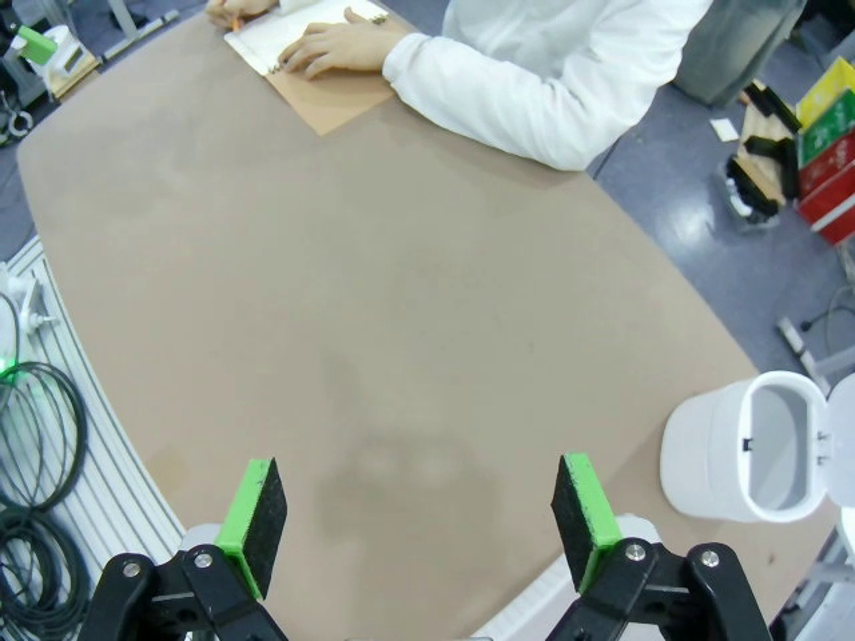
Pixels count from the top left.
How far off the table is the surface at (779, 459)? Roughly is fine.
roughly 7 cm

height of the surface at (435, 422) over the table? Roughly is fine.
roughly 0 cm

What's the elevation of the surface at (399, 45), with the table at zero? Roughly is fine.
roughly 7 cm

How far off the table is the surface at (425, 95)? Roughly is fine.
roughly 4 cm

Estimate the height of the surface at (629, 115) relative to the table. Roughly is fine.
roughly 8 cm

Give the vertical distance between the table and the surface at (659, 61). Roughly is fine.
roughly 13 cm

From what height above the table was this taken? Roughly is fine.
roughly 46 cm

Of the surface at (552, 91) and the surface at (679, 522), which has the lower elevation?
the surface at (679, 522)

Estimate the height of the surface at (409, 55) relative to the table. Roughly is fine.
roughly 6 cm

